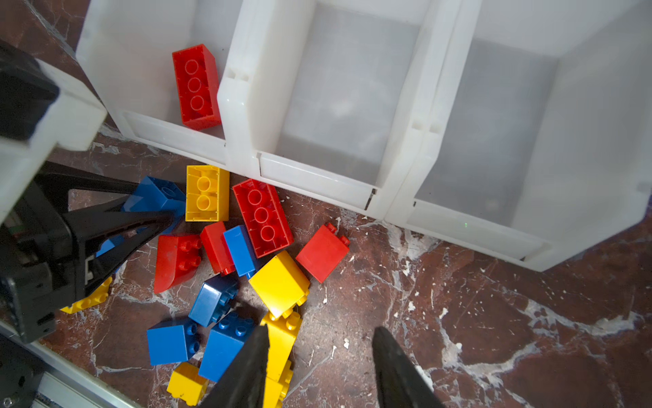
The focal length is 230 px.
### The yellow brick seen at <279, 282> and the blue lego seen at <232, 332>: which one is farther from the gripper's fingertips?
blue lego

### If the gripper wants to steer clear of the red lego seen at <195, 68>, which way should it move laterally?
right

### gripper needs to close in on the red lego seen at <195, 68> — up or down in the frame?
up

